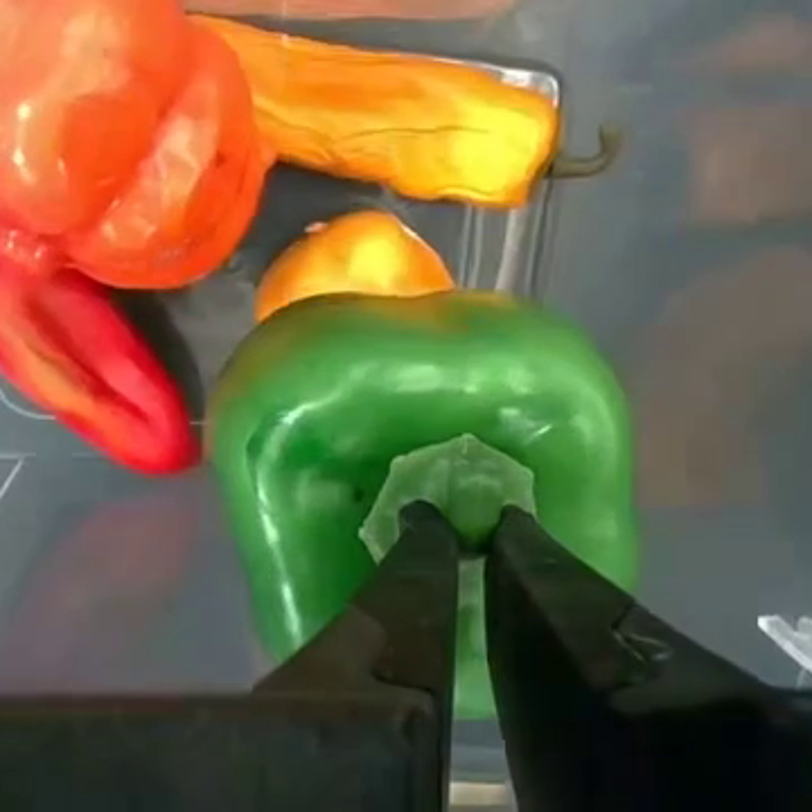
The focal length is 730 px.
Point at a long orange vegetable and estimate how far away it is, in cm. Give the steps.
Position in the image: (398, 122)
Opposite edges: (362, 180), (384, 53)
Span in the image = sqrt((384 - 362)**2 + (180 - 53)**2) = 129 px
Actual span ~ 3.5 cm
Distance = focal length * actual span / span in the image = 730 * 3.5 / 129 = 19.8 cm
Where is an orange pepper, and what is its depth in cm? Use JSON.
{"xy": [48, 122], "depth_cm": 14.0}
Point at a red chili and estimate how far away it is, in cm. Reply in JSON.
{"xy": [16, 319], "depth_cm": 19.7}
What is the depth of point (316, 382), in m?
0.11
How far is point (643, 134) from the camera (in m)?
0.24
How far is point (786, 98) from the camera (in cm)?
24.0
